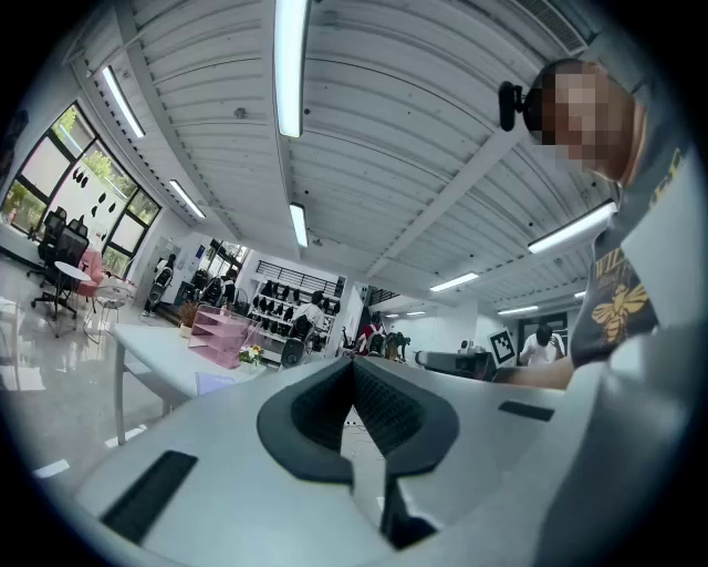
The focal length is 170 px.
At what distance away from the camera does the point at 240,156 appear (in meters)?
1.72

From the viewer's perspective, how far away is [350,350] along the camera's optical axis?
3692 mm

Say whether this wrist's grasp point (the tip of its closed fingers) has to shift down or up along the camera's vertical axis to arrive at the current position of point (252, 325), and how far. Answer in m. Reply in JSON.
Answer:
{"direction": "down", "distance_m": 0.291}

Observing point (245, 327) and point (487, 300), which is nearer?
point (245, 327)

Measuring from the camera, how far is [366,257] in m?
3.81

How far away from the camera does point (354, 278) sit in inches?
181.27

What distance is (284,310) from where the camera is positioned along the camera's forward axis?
3585 millimetres

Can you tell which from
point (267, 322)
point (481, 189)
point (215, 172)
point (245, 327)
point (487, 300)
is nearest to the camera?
point (245, 327)

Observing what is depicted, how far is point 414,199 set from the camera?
6.355ft

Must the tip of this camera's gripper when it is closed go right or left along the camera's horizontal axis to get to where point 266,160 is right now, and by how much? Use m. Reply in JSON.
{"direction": "left", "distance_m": 1.122}

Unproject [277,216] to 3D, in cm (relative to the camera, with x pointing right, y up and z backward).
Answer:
(-146.2, 122.1, -300.1)

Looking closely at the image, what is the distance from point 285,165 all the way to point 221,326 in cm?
184.2

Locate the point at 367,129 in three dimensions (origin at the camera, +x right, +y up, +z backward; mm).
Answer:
(149, 1396, -1241)

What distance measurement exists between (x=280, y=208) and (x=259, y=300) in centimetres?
206.1

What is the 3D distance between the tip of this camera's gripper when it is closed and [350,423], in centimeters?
241.1

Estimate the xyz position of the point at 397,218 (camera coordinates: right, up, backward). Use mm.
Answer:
(679, 890, -2343)

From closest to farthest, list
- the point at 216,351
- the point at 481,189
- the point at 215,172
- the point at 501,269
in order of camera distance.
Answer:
the point at 216,351 → the point at 481,189 → the point at 215,172 → the point at 501,269

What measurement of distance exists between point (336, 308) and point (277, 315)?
1.36 m

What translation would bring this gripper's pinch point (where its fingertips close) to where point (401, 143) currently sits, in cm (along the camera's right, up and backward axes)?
(46.3, 135.1, -119.5)

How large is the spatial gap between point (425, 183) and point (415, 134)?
23.05 inches

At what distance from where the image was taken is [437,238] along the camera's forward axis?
250.9cm

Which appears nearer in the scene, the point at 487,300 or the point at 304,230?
the point at 304,230

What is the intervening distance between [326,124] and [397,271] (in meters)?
3.46

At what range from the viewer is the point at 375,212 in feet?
7.66

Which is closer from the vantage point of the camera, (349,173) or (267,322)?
(349,173)

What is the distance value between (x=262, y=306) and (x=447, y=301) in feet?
17.40

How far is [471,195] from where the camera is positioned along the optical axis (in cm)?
157.7
